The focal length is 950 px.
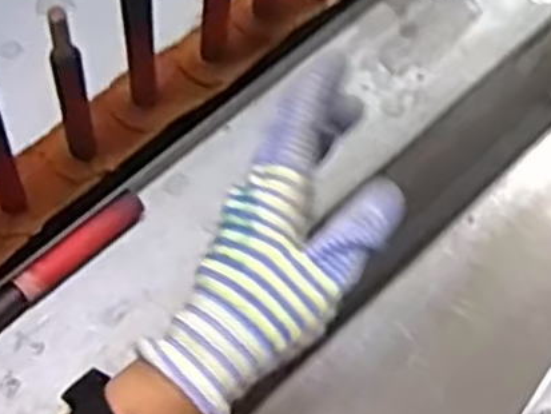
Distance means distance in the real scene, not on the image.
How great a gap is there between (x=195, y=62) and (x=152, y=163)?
71mm

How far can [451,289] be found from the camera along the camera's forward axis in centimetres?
77.6

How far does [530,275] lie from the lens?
2.564ft

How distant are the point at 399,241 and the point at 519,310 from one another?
107 mm

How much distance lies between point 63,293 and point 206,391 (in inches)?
6.49

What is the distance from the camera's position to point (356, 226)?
418 mm

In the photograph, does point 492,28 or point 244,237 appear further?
point 492,28

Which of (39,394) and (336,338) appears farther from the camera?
(336,338)

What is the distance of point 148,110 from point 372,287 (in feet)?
0.90

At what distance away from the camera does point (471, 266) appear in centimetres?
78.4

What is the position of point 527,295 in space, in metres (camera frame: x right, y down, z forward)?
(0.199, 0.071, 0.772)

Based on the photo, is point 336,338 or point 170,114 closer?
point 170,114

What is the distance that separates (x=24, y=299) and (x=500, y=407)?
0.37 meters

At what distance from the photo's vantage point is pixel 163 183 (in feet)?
1.94

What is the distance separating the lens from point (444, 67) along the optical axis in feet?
2.12

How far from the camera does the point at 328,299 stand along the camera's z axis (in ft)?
1.36

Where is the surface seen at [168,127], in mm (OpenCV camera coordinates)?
(-66, -49, 581)

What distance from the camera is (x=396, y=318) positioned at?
763mm

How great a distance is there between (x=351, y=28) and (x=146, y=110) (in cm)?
15.8

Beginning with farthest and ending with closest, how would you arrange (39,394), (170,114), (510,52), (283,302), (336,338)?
(336,338) > (510,52) > (170,114) > (39,394) > (283,302)

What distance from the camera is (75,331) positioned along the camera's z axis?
541mm

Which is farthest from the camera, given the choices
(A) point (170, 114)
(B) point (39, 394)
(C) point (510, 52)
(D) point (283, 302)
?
(C) point (510, 52)

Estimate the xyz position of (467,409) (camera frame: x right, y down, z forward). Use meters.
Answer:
(0.142, 0.151, 0.720)
